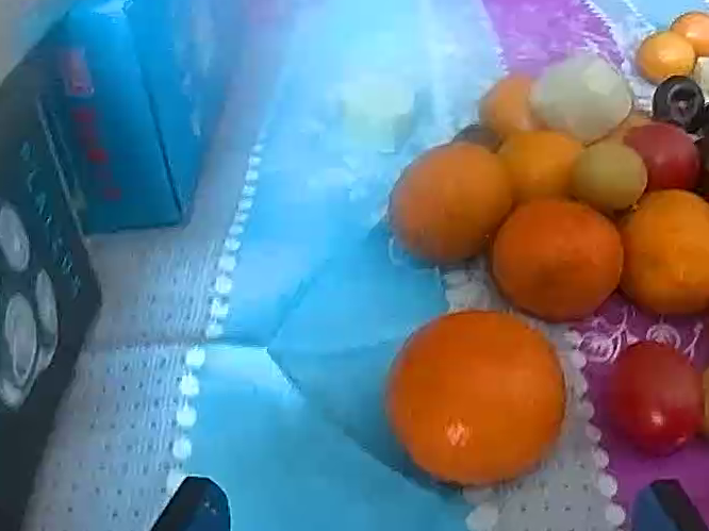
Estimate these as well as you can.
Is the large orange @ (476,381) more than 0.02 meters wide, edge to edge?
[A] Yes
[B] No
A
